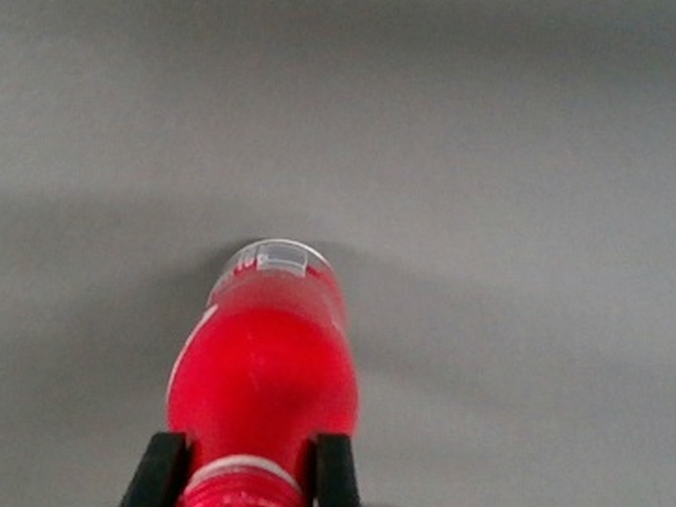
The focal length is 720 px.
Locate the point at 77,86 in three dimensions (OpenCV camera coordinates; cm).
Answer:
(-11.0, -7.1, 29.6)

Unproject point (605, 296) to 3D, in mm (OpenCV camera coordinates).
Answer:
(118, 19, 329)

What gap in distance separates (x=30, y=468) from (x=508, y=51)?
0.282 metres

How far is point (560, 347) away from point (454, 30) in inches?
5.80

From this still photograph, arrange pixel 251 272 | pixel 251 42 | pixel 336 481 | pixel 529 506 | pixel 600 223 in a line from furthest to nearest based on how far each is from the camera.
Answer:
1. pixel 529 506
2. pixel 600 223
3. pixel 251 42
4. pixel 251 272
5. pixel 336 481

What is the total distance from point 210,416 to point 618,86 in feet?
0.793

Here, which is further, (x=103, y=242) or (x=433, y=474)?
(x=433, y=474)

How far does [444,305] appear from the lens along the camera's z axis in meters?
0.325

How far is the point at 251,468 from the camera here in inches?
5.11

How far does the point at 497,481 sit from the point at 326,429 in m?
0.208

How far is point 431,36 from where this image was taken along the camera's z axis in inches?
11.93

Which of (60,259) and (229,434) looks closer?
(229,434)

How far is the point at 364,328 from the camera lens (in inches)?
12.76

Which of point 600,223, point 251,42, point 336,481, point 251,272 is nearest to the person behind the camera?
point 336,481

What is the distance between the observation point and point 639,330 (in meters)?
0.333

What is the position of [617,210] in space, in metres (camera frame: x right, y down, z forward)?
(0.121, -0.019, 0.323)

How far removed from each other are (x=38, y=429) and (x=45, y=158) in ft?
0.406

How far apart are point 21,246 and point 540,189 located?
227mm

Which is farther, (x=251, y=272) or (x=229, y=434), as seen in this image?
(x=251, y=272)

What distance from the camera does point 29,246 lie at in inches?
12.08

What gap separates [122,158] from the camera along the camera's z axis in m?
0.303

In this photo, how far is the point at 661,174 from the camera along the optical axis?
32.1 centimetres

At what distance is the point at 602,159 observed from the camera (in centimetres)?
31.8
